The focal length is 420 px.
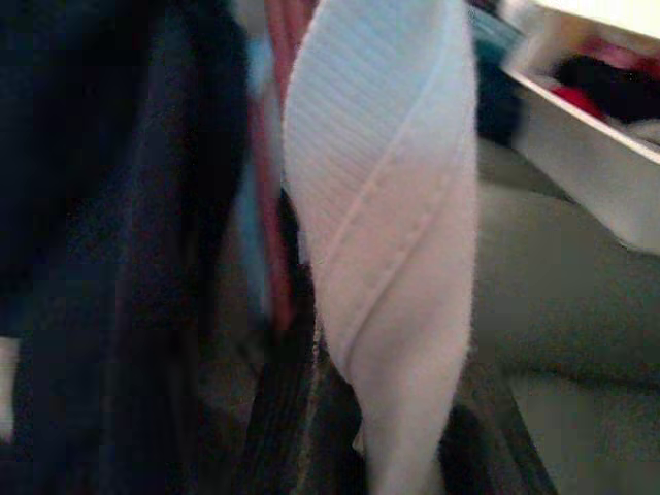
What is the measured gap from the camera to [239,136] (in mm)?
85

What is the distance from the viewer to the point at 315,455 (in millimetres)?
54

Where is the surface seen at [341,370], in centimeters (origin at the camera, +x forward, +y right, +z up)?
(5.8, 0.2, -1.8)

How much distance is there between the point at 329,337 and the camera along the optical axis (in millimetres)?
57

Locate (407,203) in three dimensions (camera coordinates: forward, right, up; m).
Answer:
(0.052, 0.010, 0.005)

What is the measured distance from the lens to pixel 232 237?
3.49 inches

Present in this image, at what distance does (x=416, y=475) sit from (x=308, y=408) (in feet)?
0.058

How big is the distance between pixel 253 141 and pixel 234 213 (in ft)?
0.051

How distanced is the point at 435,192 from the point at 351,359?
0.97 inches

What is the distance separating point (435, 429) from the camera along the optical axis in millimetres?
57

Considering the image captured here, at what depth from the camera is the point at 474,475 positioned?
56 mm

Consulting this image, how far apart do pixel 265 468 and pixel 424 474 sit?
22 mm

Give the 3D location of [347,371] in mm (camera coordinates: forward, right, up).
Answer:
(58, 2, -18)

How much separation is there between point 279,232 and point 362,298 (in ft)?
0.118

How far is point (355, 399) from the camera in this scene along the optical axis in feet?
0.197

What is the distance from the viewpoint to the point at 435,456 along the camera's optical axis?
5.9 centimetres

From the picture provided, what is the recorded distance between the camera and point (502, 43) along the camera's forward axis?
85.9 cm

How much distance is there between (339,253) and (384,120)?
0.058 ft
